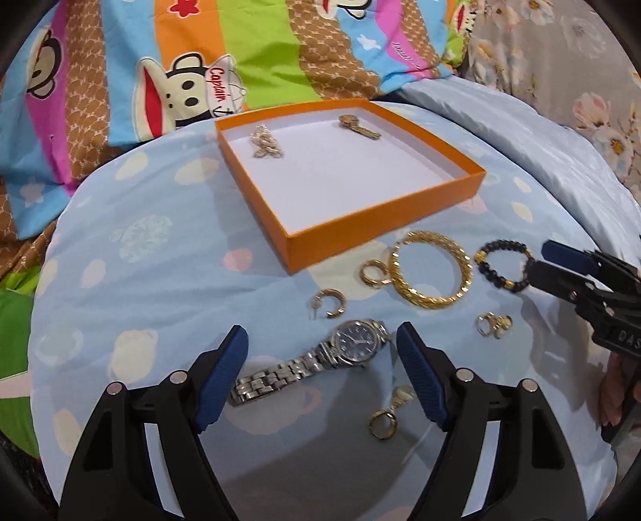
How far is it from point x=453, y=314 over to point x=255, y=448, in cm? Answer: 13.0 cm.
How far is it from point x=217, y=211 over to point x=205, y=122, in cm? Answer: 22.9 cm.
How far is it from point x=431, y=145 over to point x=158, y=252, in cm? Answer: 28.2 cm.
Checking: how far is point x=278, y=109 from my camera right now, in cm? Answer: 25.1 cm.
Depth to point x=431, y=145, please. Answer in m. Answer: 0.233 m.
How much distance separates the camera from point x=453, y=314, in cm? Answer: 13.1 cm.
